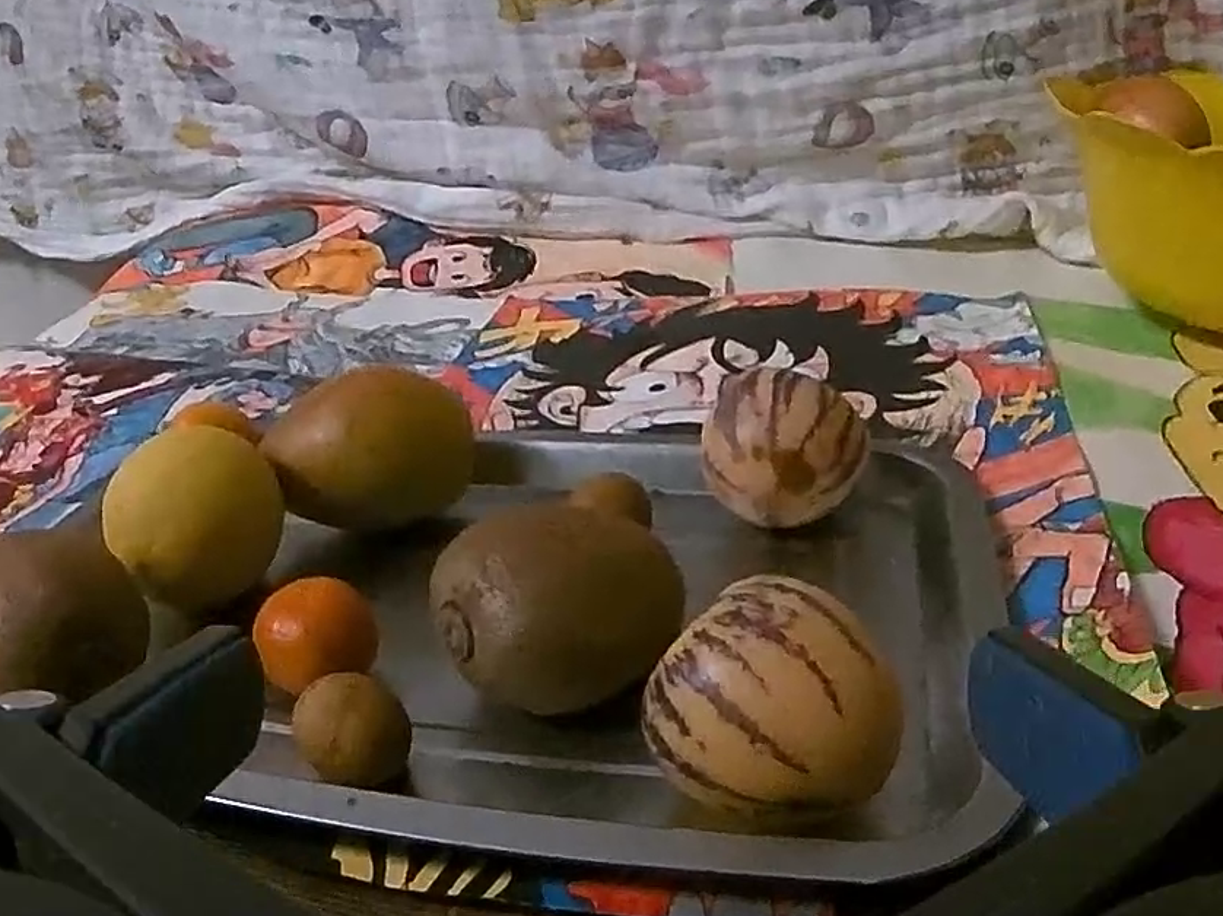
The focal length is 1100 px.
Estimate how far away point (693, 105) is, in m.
0.62
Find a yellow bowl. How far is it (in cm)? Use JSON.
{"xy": [1174, 220], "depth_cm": 42.7}
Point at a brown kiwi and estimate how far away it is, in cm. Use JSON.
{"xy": [558, 603], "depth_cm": 25.6}
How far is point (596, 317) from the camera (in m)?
0.55
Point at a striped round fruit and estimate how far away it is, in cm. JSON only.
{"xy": [777, 708], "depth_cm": 20.3}
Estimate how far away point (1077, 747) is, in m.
0.10
